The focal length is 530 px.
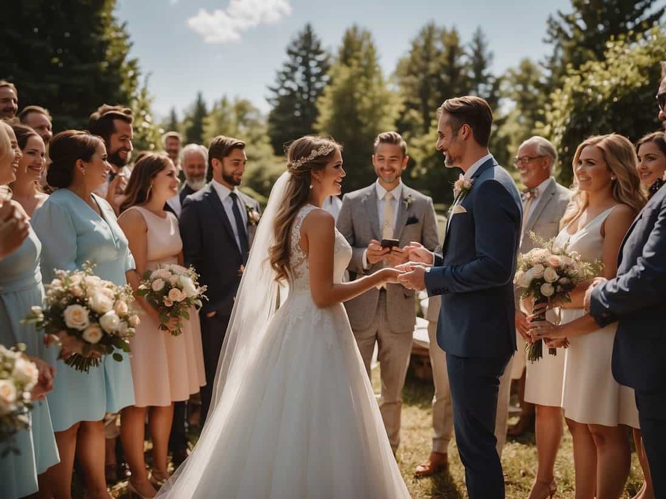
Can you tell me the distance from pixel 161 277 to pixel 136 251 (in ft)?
1.74

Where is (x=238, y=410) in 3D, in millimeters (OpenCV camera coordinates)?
(-651, 1106, 3639)

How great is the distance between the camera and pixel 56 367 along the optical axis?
3.69 meters

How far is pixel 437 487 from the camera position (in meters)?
4.77

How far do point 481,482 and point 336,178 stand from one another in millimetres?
2335

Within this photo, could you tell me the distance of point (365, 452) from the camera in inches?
139

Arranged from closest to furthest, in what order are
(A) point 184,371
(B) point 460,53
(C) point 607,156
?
(C) point 607,156, (A) point 184,371, (B) point 460,53

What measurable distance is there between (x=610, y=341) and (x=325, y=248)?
208cm

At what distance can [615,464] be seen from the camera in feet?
12.1

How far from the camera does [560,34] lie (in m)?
28.2

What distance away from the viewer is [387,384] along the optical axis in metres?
5.27

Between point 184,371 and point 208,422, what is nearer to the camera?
point 208,422

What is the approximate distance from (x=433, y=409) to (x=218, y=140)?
11.8 ft

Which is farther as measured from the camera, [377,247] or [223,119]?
[223,119]

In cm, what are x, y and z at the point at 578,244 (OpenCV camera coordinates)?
(184, -4, 396)

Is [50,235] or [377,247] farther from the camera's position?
[377,247]

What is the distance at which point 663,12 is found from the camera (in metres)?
23.3

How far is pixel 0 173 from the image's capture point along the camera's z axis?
9.94 feet

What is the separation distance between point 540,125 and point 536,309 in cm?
626

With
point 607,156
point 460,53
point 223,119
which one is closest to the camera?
point 607,156

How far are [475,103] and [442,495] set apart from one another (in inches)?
130

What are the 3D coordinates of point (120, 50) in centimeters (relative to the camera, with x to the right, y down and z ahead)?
(-668, -626, 1661)

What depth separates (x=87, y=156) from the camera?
403 cm
